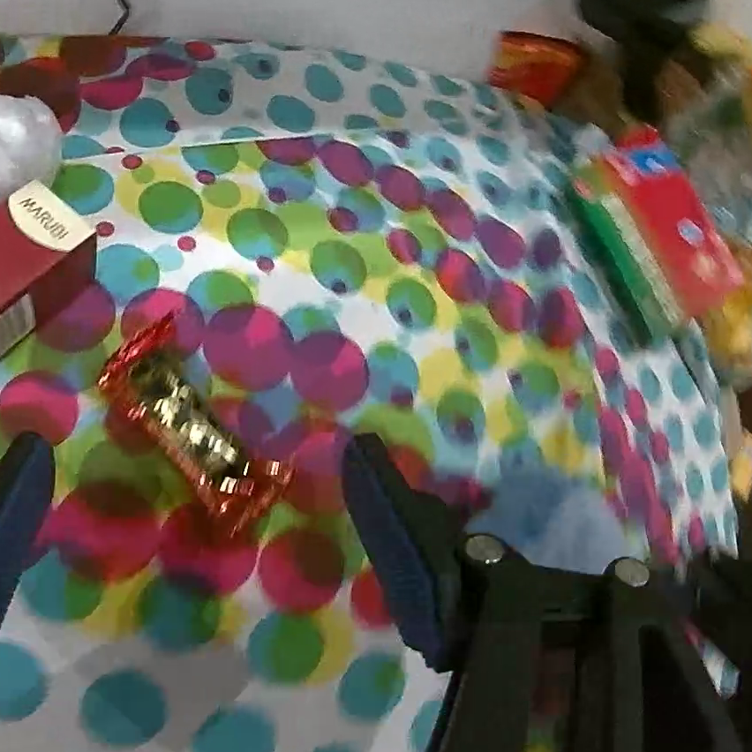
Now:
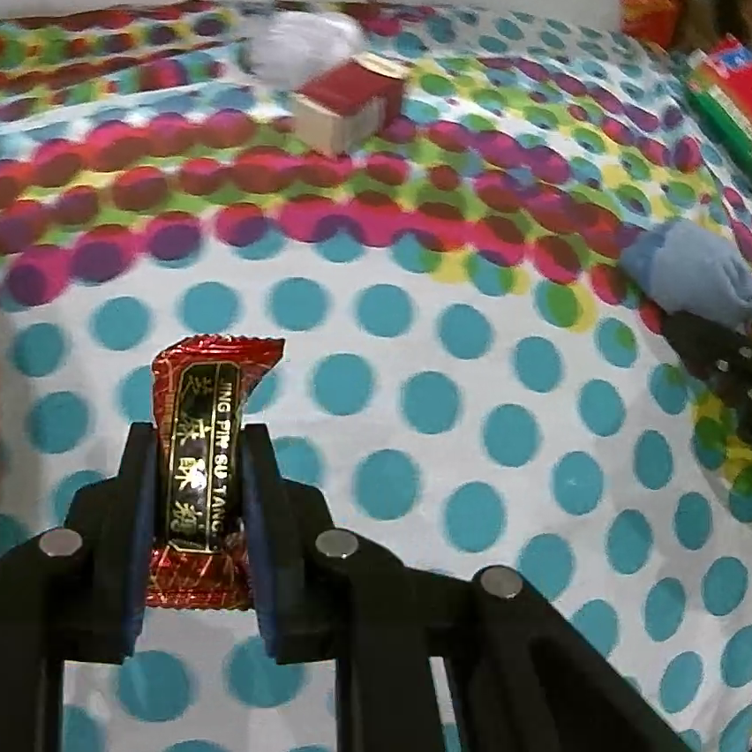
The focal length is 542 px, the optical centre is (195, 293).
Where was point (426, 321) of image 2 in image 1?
[66, 707]
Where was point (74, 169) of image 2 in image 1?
out of view
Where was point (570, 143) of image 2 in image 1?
[378, 316]
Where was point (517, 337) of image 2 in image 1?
[211, 716]
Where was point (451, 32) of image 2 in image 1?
[225, 93]
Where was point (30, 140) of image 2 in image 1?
out of view
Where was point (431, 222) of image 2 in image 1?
[94, 525]
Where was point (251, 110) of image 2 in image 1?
out of view
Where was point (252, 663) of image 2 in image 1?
out of view
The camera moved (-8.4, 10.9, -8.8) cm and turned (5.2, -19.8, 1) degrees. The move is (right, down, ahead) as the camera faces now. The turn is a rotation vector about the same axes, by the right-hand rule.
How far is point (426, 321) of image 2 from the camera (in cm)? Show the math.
Same point in image 1: (66, 707)
Lens distortion: too large to triangulate
Depth by eye ≈ 19.6 cm
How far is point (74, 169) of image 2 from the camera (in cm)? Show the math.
Same point in image 1: out of view, so can't triangulate
Depth by eye ≈ 26.3 cm
